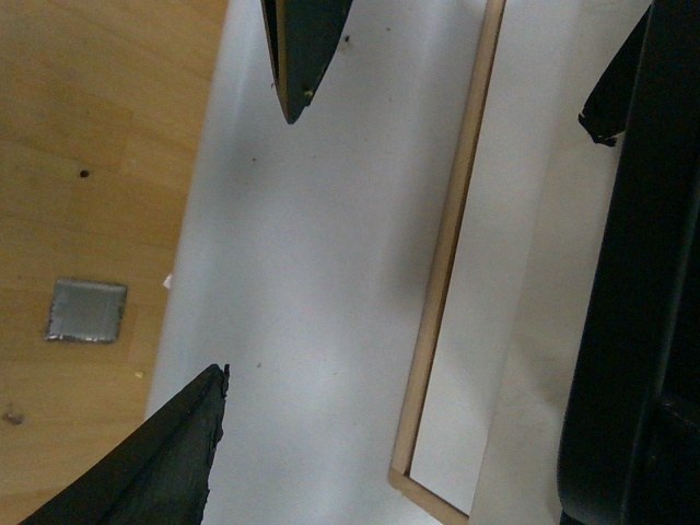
From the point at x=388, y=62 to the white table at x=318, y=273 it is 0.133 metres.
The straight-line distance between the point at x=397, y=318 and the point at x=351, y=343 is 0.038 metres.
In this image, the depth of the white table at x=318, y=273 is roughly 0.241 metres.
The range from the camera to the point at x=388, y=62 is 0.258 metres.
In this photo, of the point at x=223, y=69 and the point at x=397, y=318, the more distant one is the point at x=397, y=318.
Measured from the camera, the point at x=448, y=238 is 0.295 metres away.
Of the point at x=345, y=428 and the point at x=671, y=422, the one farther from the camera is the point at x=345, y=428.
The distance of the point at x=671, y=422 from the point at x=448, y=238 is about 0.224 metres.
